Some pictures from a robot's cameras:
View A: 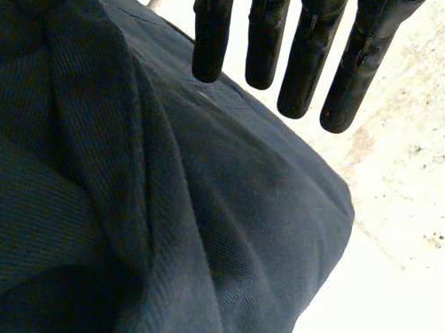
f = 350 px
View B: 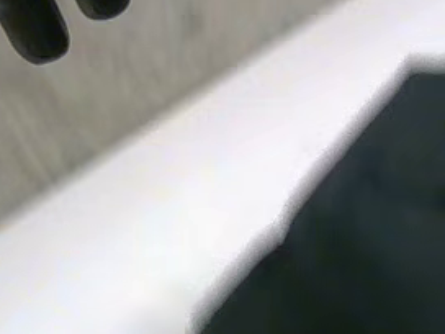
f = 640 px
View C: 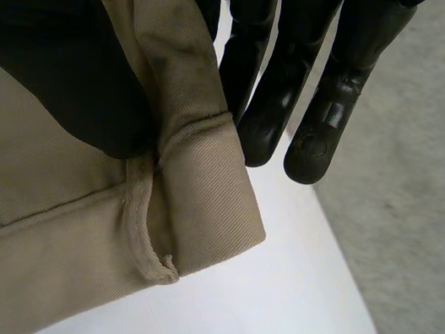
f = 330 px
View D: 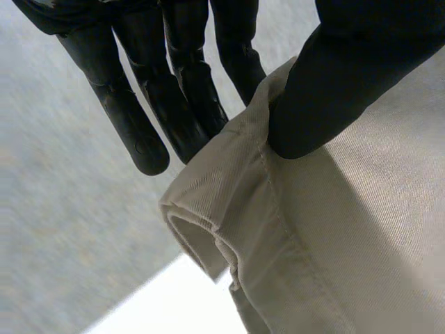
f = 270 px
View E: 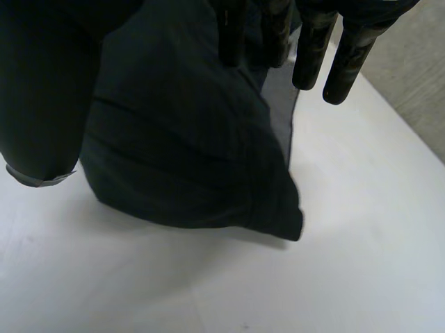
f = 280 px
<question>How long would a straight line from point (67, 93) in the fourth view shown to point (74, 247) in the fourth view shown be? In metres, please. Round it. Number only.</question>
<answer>0.37</answer>
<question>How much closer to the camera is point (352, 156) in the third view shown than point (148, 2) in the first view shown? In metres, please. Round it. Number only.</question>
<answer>0.25</answer>
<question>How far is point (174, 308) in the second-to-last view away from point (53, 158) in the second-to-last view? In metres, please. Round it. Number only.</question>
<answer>0.43</answer>
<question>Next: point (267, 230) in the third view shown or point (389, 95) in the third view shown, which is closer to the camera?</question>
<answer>point (267, 230) in the third view shown</answer>
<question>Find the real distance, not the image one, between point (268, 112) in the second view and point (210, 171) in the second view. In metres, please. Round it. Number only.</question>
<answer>0.09</answer>
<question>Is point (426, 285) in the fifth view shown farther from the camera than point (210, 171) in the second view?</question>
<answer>No</answer>
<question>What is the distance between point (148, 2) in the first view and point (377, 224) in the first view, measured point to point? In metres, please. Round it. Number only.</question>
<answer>0.71</answer>
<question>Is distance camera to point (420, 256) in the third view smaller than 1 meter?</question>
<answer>Yes</answer>
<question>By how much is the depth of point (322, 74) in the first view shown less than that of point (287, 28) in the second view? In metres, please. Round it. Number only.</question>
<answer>0.10</answer>
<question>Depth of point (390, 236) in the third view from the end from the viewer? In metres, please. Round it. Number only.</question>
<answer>0.59</answer>
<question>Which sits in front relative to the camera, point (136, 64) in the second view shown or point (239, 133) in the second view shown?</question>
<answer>point (239, 133) in the second view shown</answer>
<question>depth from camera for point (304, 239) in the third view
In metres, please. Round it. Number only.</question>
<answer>0.50</answer>
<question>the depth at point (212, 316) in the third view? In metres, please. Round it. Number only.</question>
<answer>0.27</answer>
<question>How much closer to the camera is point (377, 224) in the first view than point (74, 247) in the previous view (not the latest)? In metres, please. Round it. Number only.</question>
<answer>0.09</answer>
